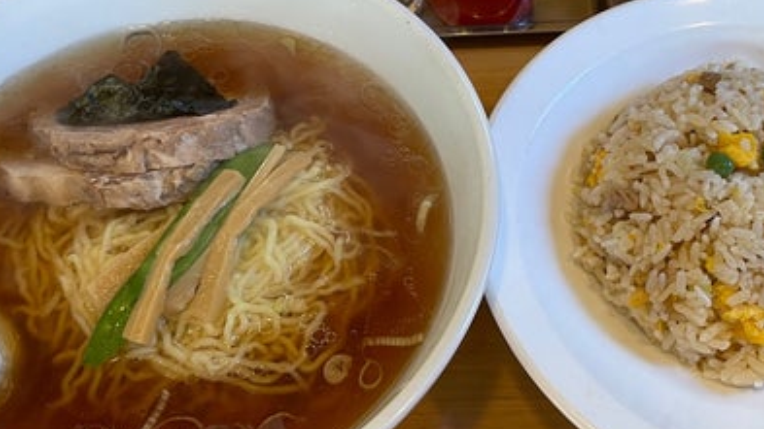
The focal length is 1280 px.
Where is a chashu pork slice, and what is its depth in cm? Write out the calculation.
Pixel: (158, 140)
Edges: (39, 142), (273, 129)
Size in pixels = sqrt((273 - 39)^2 + (142 - 129)^2) = 234 px
Actual size ≈ 7.2 cm
Depth = focal length * actual size / size in pixels = 1280 * 7.2 / 234 = 39.4 cm
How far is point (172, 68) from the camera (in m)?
0.418
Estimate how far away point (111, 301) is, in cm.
37.9
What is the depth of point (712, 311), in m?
0.392
